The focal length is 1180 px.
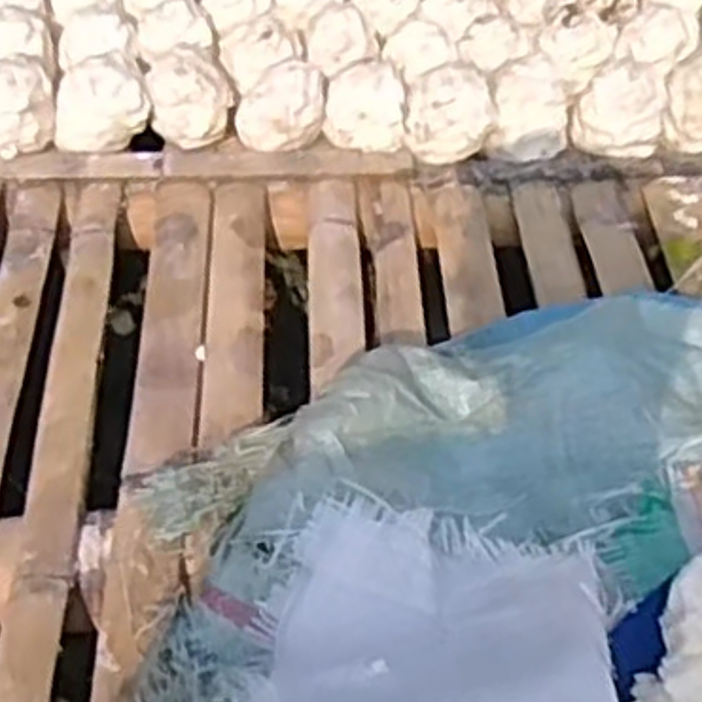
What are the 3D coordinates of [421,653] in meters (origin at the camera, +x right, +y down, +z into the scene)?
(0.043, 0.188, 0.746)

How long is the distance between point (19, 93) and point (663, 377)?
62.1cm

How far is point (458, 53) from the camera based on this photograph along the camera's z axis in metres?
1.156

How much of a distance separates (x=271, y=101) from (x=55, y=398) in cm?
36.9

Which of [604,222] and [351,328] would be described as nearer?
[351,328]

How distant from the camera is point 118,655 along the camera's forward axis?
2.459ft

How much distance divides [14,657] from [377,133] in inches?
23.57

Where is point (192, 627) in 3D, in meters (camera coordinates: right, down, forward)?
(-0.099, 0.172, 0.736)

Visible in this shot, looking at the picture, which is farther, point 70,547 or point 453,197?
point 453,197

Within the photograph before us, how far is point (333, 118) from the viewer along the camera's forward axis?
1.120 meters

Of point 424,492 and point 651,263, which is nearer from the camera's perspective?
point 424,492

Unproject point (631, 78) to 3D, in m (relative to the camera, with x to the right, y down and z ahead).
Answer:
(0.265, -0.259, 1.130)

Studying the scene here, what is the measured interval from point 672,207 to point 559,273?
0.503 feet

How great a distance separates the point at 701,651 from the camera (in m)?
0.712

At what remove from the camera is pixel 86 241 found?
1.040 metres

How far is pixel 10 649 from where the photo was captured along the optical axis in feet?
2.469

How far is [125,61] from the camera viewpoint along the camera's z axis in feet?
3.639

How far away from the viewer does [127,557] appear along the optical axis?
2.626 ft

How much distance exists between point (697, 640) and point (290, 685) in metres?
0.240

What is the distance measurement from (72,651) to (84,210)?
43.5 centimetres

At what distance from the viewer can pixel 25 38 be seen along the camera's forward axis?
1.120 meters

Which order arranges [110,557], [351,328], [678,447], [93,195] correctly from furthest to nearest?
[93,195] → [351,328] → [678,447] → [110,557]

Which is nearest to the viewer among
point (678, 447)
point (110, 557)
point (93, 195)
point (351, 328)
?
point (110, 557)
